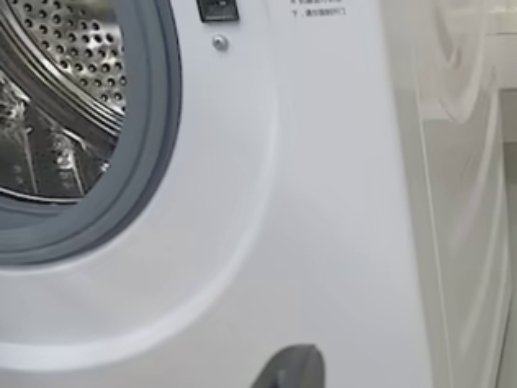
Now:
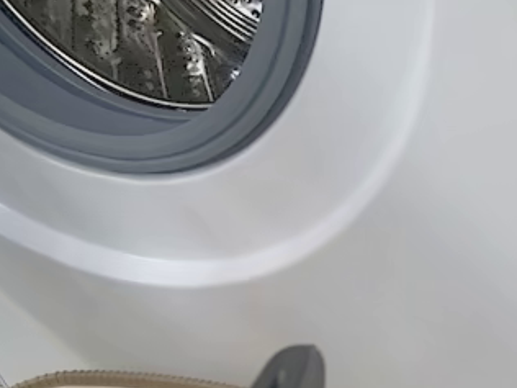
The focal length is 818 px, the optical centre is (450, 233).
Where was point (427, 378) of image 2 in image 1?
out of view
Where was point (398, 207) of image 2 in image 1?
[254, 288]
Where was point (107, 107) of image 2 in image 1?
out of view
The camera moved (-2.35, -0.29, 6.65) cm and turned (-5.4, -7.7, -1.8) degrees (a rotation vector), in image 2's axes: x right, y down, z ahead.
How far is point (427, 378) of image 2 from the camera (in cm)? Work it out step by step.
Same point in image 1: out of view, so can't triangulate
Depth ≈ 53.6 cm
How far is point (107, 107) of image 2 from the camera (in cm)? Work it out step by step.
Same point in image 1: out of view, so can't triangulate
Depth ≈ 54.5 cm
